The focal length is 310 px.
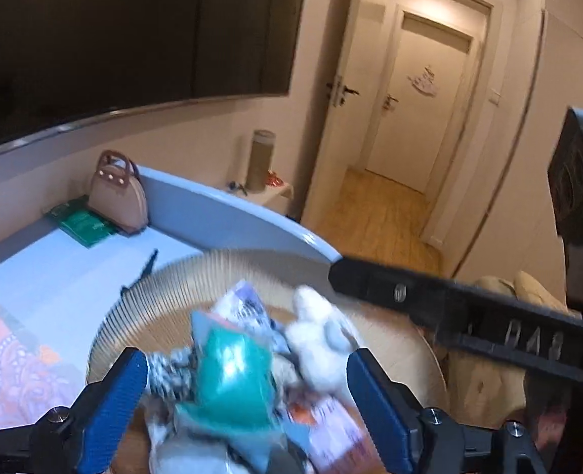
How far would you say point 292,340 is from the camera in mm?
212

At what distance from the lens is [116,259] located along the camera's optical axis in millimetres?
360

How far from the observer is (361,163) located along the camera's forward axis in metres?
3.859

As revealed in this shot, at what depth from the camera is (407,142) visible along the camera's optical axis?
139.17 inches

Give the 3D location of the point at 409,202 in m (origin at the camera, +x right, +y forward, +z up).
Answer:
(1.417, 3.543, 0.427)

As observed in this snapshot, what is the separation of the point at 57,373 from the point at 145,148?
49.8cm

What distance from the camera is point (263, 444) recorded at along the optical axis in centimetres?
13.4

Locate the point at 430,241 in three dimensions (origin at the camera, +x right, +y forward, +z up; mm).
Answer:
(1312, 2727, -19)

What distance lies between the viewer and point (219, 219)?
1.310 feet

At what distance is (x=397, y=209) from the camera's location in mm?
3233

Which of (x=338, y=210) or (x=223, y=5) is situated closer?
(x=223, y=5)

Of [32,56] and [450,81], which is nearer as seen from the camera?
[32,56]

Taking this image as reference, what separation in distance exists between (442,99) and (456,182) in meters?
1.473

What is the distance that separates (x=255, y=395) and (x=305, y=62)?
55.28 inches

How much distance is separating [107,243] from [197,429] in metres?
0.340

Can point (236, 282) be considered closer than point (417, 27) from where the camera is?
Yes

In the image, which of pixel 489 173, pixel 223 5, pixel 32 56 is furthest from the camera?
pixel 489 173

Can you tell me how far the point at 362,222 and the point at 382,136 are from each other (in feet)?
4.988

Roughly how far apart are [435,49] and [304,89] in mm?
2690

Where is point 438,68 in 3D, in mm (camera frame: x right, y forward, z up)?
(1771, 2970, 1982)

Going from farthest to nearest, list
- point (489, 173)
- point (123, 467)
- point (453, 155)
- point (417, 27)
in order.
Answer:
point (417, 27)
point (453, 155)
point (489, 173)
point (123, 467)

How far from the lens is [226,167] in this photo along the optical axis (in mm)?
974

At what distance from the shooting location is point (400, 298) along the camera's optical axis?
12.6cm
